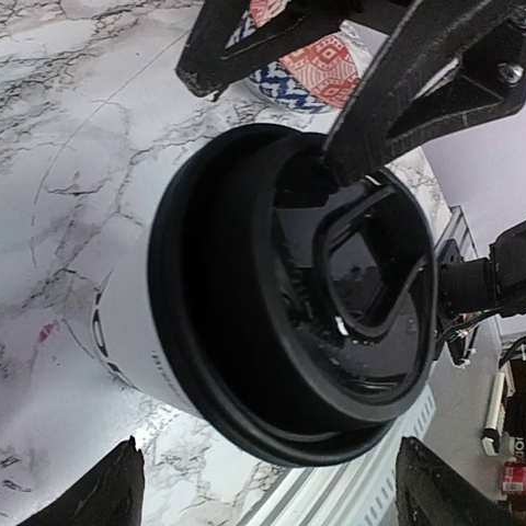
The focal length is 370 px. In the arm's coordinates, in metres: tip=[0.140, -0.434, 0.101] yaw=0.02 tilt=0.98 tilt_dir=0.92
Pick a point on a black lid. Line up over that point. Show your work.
Black lid: pixel (294, 279)
Going straight down, the gripper lands at: (140, 424)
Gap right in the picture: about -0.022 m, ignoring height (the point only appears right of the landing spot because of the viewpoint)
Gap up in the picture: about 0.042 m
Picture right, in the arm's axes = (cos(yaw), sin(yaw)) = (cos(0.02), sin(0.02)) = (1.000, 0.020)
Picture up, in the arm's axes = (-sin(yaw), cos(yaw)) = (-0.020, 1.000)
Move = gap right * picture right + gap up * picture up = -0.022 * (1.000, 0.020) + 0.042 * (-0.020, 1.000) = (-0.023, 0.042) m
Goal = tip + move = (0.140, -0.434) + (-0.023, 0.042) = (0.117, -0.392) m
Length of the move = sqrt((-0.023)^2 + 0.042^2) = 0.048 m
Lined up to begin with (within 0.02 m)? 0.048 >= 0.02, so no
